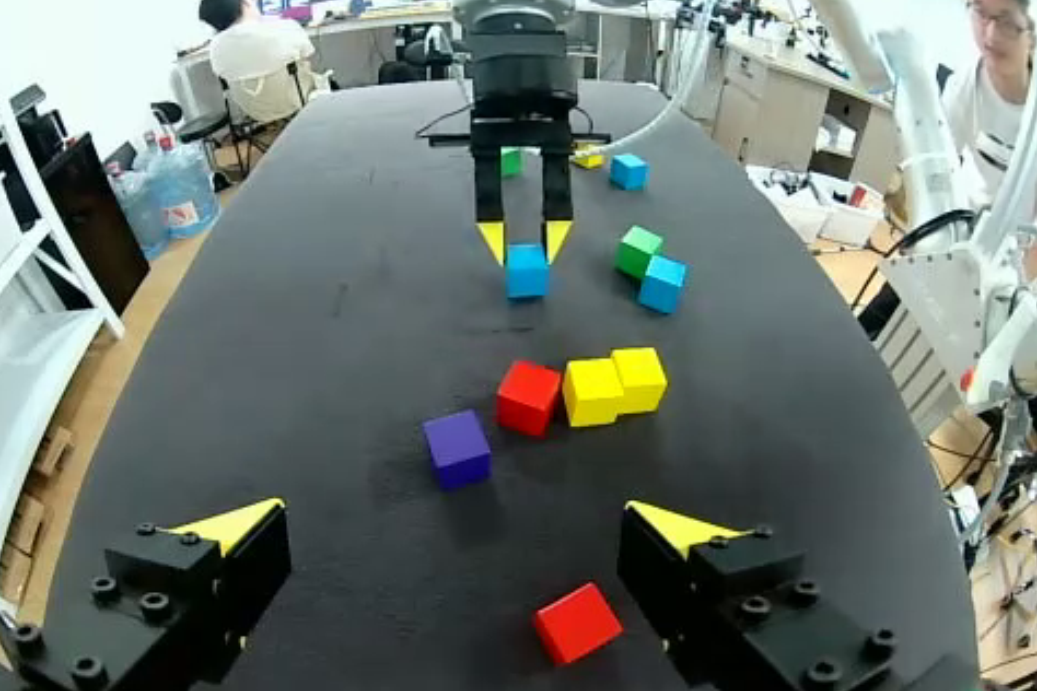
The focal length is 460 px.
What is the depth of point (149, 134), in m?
1.727
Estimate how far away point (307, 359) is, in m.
0.332
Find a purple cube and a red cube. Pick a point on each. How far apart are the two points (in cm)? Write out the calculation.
Purple cube: pixel (458, 440), depth ≈ 24.8 cm
Red cube: pixel (530, 390), depth ≈ 26.8 cm
Offset across the image ≈ 5.0 cm
Depth offset = 26.8 - 24.8 = 2.0 cm
Distance = √(offset across the image² + depth offset²) = √(5.0² + 2.0²) = 5.4 cm
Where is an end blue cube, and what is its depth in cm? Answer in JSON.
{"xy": [628, 167], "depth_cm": 45.8}
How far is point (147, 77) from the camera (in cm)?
192.0
